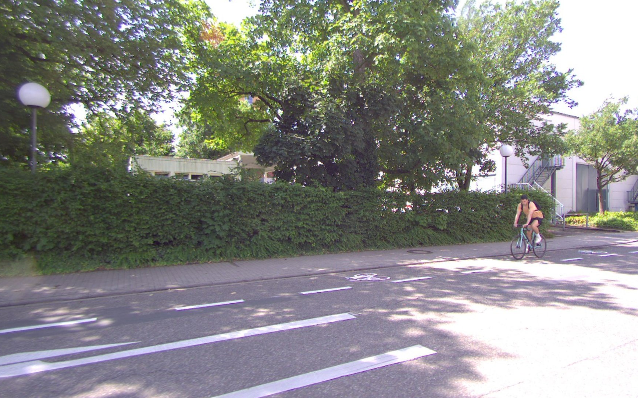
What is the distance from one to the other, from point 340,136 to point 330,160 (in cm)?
233

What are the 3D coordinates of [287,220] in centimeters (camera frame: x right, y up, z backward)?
(-88, -57, -1008)

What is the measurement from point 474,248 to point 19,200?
11.7m

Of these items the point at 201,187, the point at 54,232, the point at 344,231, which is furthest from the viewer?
the point at 344,231

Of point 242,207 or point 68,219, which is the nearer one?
point 68,219

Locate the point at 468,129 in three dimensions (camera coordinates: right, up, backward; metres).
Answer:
(5.19, 2.31, -12.51)

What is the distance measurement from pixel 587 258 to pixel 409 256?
16.1ft

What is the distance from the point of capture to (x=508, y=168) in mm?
26769

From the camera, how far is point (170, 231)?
28.9ft

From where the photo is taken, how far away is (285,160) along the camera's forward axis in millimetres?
13464

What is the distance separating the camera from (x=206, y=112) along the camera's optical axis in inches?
638

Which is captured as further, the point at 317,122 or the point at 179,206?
the point at 317,122

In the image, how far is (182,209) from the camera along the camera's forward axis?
28.9 ft

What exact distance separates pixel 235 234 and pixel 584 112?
2724 cm

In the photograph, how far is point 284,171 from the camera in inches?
476

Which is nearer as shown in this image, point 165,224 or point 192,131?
point 165,224

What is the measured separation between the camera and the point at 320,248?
10549 millimetres

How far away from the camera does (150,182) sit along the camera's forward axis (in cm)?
860

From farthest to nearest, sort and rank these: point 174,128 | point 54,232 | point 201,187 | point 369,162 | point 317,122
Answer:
point 174,128 → point 369,162 → point 317,122 → point 201,187 → point 54,232

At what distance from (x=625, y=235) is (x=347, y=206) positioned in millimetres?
13510

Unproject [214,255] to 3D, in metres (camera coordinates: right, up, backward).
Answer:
(-2.64, -1.37, -9.15)

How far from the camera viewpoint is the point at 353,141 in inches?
434

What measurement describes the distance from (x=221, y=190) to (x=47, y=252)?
12.5 ft
